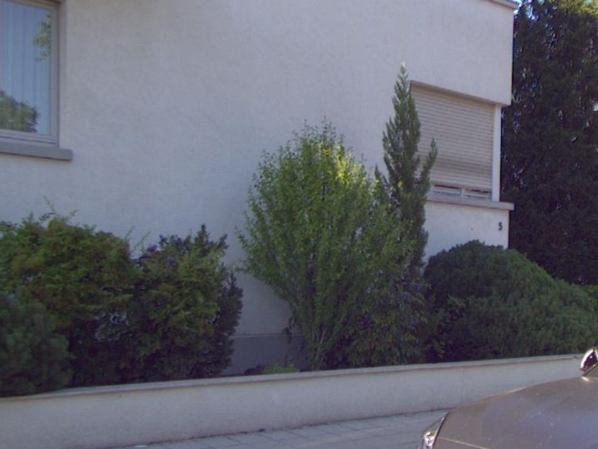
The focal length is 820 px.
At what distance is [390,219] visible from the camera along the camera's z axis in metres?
9.76

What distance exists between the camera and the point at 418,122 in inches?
425

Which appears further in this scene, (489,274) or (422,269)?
(489,274)

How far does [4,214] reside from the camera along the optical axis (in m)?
8.93

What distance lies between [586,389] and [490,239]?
927cm

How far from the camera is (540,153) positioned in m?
17.7

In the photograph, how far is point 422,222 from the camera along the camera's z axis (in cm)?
1258

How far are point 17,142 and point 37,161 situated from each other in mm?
309

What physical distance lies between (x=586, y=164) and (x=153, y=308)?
1247 centimetres

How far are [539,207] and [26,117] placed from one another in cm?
1169

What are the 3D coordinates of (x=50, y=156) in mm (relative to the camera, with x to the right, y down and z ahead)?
(-2677, -687, 9231)

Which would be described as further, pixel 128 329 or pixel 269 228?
pixel 269 228

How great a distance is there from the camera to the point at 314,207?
31.9ft

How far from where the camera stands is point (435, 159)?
13.0 meters

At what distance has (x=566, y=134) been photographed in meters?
17.4

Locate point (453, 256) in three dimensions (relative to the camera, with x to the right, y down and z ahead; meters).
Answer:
(2.25, 0.45, 11.81)

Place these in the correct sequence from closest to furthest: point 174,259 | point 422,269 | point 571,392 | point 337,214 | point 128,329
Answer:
point 571,392 → point 174,259 → point 128,329 → point 337,214 → point 422,269

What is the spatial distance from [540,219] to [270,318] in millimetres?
8633

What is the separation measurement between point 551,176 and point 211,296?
11254 mm

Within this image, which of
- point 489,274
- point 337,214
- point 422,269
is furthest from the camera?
point 489,274

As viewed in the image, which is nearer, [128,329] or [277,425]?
[277,425]

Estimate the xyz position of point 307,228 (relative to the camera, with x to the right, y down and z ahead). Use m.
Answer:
(0.11, 0.05, 9.38)

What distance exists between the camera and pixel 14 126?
9.22 m
